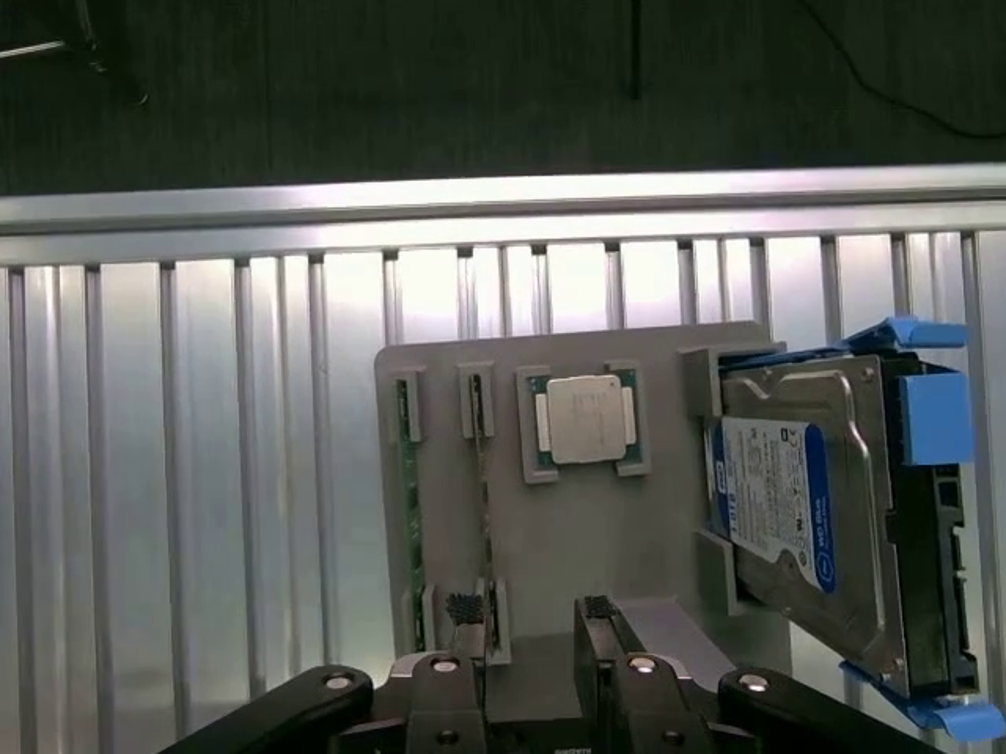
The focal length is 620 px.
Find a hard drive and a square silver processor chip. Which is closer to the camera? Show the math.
Hard drive: at (840, 525), depth ~ 20.1 cm
Square silver processor chip: at (585, 404), depth ~ 31.0 cm
Depths: 20.1 < 31.0
Answer: hard drive
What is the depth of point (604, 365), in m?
0.323
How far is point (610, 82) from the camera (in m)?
1.204
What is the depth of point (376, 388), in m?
0.324
